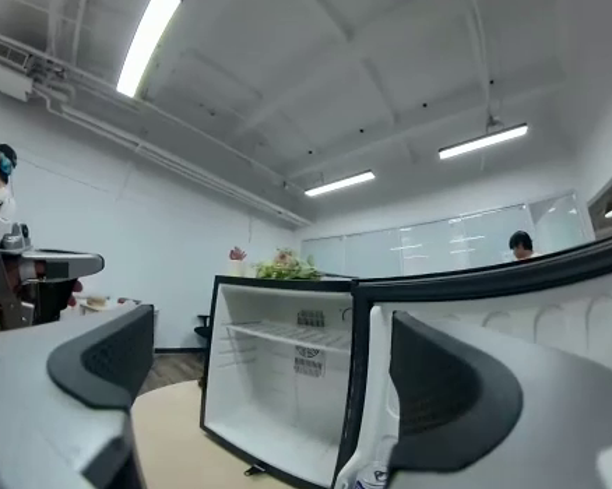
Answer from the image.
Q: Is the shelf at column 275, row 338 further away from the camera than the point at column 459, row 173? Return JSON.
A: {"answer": false}
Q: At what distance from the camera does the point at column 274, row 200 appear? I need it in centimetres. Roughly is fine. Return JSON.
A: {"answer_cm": 453}
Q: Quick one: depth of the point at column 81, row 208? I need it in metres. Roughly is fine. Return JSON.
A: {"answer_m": 1.81}
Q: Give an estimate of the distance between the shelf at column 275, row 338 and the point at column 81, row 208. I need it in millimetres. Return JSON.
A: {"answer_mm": 3177}
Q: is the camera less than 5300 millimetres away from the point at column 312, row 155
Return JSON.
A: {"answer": true}
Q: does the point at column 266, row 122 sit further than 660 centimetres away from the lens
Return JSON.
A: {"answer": false}
